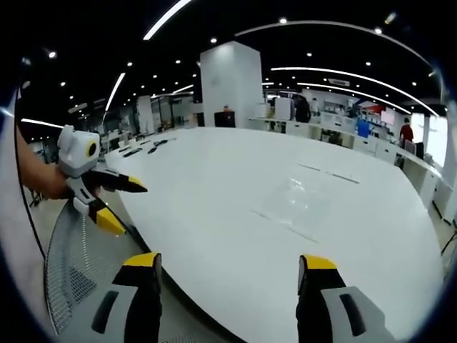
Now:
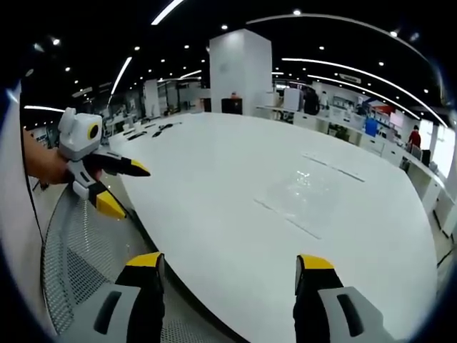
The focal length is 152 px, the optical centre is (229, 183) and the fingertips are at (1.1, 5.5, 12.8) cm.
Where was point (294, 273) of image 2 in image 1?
[297, 274]
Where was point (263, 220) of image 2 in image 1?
[260, 228]
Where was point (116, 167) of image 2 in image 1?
[114, 184]
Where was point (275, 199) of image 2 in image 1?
[271, 208]
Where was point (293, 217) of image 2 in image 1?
[289, 224]
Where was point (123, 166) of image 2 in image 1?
[121, 182]
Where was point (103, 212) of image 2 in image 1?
[103, 228]
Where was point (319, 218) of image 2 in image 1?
[315, 222]
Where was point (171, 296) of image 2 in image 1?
[171, 304]
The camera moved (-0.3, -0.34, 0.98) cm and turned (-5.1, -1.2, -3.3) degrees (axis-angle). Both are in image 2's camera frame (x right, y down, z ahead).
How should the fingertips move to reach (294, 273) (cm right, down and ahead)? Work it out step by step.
In image 1: (297, 274)
Lens distortion: too large to triangulate
Depth ~ 18.7 cm
Right of the camera ~ 10.0 cm
Down from the camera ~ 13.8 cm
From the fingertips = (right, down, depth) - fingertips = (10.0, 13.8, 18.7) - (1.1, 5.5, 12.8) = (8.9, 8.3, 5.9) cm
Between the fingers? no
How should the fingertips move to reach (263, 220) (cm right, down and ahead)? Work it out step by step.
In image 1: (260, 228)
Lens distortion: small
With the camera's turn undone = (260, 228) rotated by (5.1, 1.2, 3.3) degrees = (260, 216)
Parallax in y = 216 - 220 = -4 px, too small to triangulate
Depth ~ 28.6 cm
Right of the camera ~ 6.8 cm
Down from the camera ~ 7.3 cm
From the fingertips = (right, down, depth) - fingertips = (6.8, 7.3, 28.6) - (1.1, 5.5, 12.8) = (5.7, 1.8, 15.8) cm
Between the fingers? no
